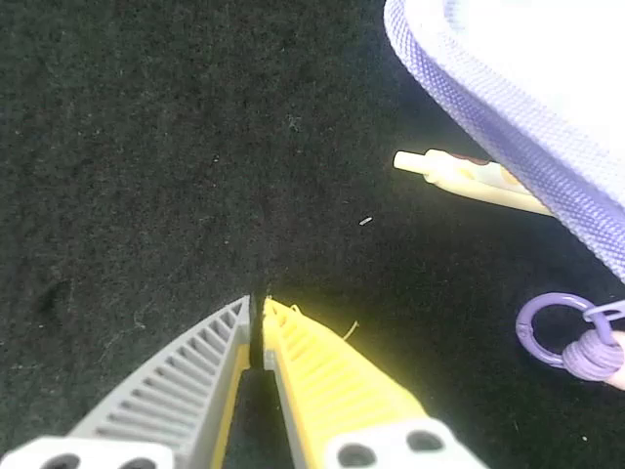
I'd like to know the distance between point (504, 50) and point (87, 345). Give it in mm. Answer in a sentence.
Going straight from point (504, 50) to point (87, 345) covers 171 mm.
Estimate the true distance between point (144, 329) and point (521, 253). Give it in mm. Answer in a sentence.
As the crow flies, point (144, 329) to point (521, 253) is 127 mm.
What is the depth value of point (423, 155)? Give it in mm. Answer in a sentence.
Point (423, 155) appears at a camera distance of 152 mm.
